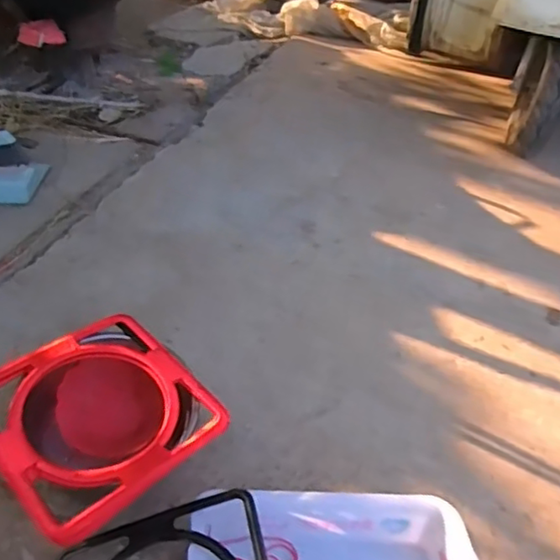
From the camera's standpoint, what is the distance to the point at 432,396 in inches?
50.37

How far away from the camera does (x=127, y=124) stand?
2.126m

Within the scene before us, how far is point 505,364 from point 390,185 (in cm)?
75.6

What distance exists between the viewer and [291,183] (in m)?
1.862

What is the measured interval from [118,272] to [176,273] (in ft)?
0.491

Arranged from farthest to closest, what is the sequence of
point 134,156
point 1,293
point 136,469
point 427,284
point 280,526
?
point 134,156
point 427,284
point 1,293
point 280,526
point 136,469

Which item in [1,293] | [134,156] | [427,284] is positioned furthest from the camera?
[134,156]

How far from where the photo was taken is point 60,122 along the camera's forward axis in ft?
6.661

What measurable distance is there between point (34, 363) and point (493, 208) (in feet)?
4.899

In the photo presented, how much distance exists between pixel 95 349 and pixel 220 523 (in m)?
0.377

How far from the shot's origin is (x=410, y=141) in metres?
2.216

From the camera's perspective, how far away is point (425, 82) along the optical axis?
8.927 ft

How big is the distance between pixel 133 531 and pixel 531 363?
3.124 feet

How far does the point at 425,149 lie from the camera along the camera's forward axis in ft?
7.124

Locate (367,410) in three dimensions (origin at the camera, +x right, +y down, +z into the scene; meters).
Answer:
(0.169, 0.258, 1.233)

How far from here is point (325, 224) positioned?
5.573ft

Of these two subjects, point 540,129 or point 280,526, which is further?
point 540,129

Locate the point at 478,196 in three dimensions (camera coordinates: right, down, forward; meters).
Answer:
(0.637, -0.276, 1.998)

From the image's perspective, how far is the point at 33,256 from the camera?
1458 millimetres

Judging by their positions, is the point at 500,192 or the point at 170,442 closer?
the point at 170,442

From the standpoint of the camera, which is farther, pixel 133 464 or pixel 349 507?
pixel 349 507

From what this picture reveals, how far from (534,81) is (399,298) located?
1119mm

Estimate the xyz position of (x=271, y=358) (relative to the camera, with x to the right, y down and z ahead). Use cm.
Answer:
(-2.2, 16.7, 128.8)
